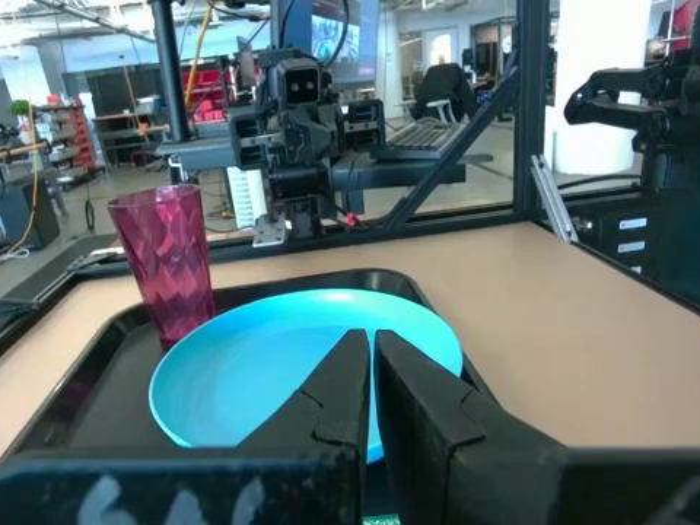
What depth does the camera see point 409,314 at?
44.3 centimetres.
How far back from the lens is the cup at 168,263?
46.5 centimetres.
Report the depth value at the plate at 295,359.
42.4 centimetres.
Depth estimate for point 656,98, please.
76.2 centimetres.
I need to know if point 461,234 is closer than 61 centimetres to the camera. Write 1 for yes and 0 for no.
0
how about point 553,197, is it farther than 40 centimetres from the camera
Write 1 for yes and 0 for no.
1
